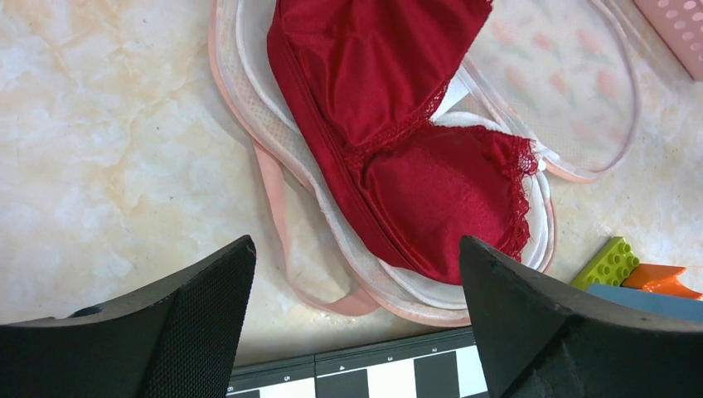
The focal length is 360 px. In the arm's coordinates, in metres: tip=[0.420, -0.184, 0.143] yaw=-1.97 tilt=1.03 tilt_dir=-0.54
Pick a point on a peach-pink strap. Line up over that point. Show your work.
Peach-pink strap: pixel (355, 304)
Spot straight below the gripper: (317, 247)
Error right in the image: about 0.027 m
Error up in the image: about -0.042 m
Image right, in the arm's axes = (cos(yaw), sin(yaw)) = (cos(-1.97), sin(-1.97)) = (-0.389, -0.921)
Image up, in the arm's axes = (-sin(yaw), cos(yaw)) = (0.921, -0.389)
Move = error right * image right + error up * image up = 0.027 * (-0.389, -0.921) + (-0.042) * (0.921, -0.389) = (-0.049, -0.009) m
Target = tip + move = (0.420, -0.184) + (-0.049, -0.009) = (0.371, -0.193) m
Length of the move = sqrt((-0.049)^2 + (-0.009)^2) = 0.050 m
Lined up already (within 0.02 m)? 0.050 >= 0.02, so no
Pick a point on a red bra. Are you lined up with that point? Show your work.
Red bra: pixel (423, 178)
Spot straight below the gripper: (317, 247)
Error right in the image: about 0.067 m
Error up in the image: about 0.048 m
Image right, in the arm's axes = (cos(yaw), sin(yaw)) = (cos(-1.97), sin(-1.97)) = (-0.389, -0.921)
Image up, in the arm's axes = (-sin(yaw), cos(yaw)) = (0.921, -0.389)
Move = error right * image right + error up * image up = 0.067 * (-0.389, -0.921) + 0.048 * (0.921, -0.389) = (0.018, -0.080) m
Target = tip + move = (0.420, -0.184) + (0.018, -0.080) = (0.438, -0.264) m
Length of the move = sqrt(0.018^2 + (-0.080)^2) = 0.082 m
Lined up (within 0.02 m)? 0.082 >= 0.02, so no
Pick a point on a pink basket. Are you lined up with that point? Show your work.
Pink basket: pixel (680, 20)
Spot straight below the gripper: (317, 247)
Error right in the image: about 0.364 m
Error up in the image: about 0.234 m
Image right, in the arm's axes = (cos(yaw), sin(yaw)) = (cos(-1.97), sin(-1.97)) = (-0.389, -0.921)
Image up, in the arm's axes = (-sin(yaw), cos(yaw)) = (0.921, -0.389)
Move = error right * image right + error up * image up = 0.364 * (-0.389, -0.921) + 0.234 * (0.921, -0.389) = (0.074, -0.426) m
Target = tip + move = (0.420, -0.184) + (0.074, -0.426) = (0.494, -0.610) m
Length of the move = sqrt(0.074^2 + (-0.426)^2) = 0.432 m
Lined up (within 0.02 m)? 0.432 >= 0.02, so no
